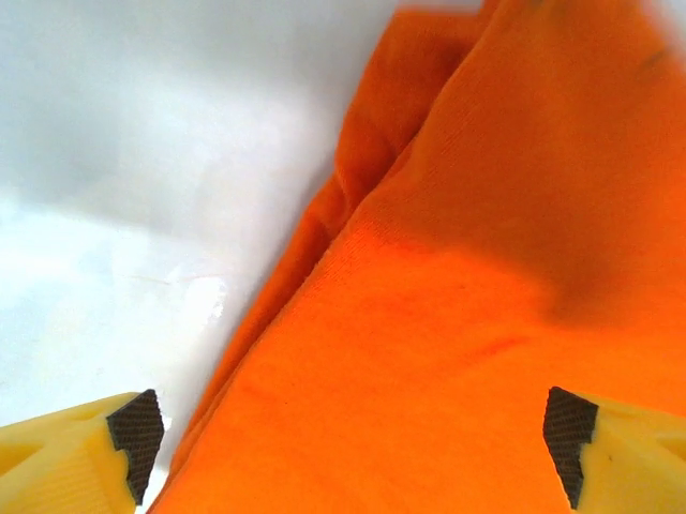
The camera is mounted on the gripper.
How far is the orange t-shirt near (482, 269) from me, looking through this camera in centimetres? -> 12.2 centimeters.
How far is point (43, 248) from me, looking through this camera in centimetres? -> 12.4 centimeters.
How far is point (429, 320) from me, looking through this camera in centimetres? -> 13.0 centimeters.
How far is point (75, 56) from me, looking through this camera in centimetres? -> 10.2 centimeters.
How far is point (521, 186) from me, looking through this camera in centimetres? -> 11.3 centimeters.
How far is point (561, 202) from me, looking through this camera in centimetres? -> 11.4 centimeters.
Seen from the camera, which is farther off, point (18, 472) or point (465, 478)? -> Point (465, 478).
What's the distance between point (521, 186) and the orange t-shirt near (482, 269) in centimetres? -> 2.5 centimeters.
